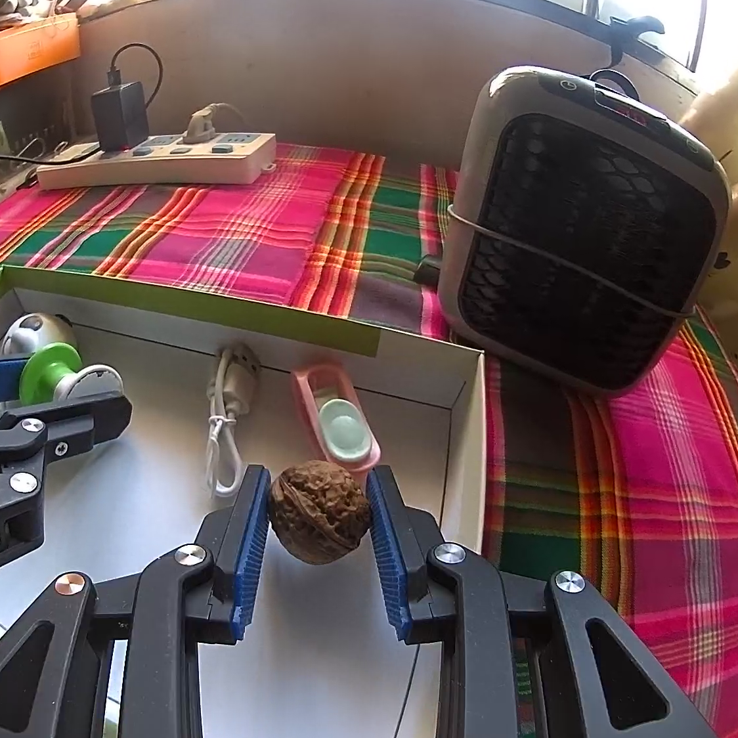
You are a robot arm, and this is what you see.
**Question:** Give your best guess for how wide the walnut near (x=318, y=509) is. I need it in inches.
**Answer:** About 1.1 in

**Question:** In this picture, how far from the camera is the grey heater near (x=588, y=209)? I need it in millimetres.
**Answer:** About 111 mm

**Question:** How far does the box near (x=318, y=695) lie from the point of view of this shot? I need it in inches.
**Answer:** About 3.6 in

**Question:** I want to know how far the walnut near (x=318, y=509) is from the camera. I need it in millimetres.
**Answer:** About 102 mm

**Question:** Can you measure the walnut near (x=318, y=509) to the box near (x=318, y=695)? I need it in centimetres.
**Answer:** About 5.9 cm

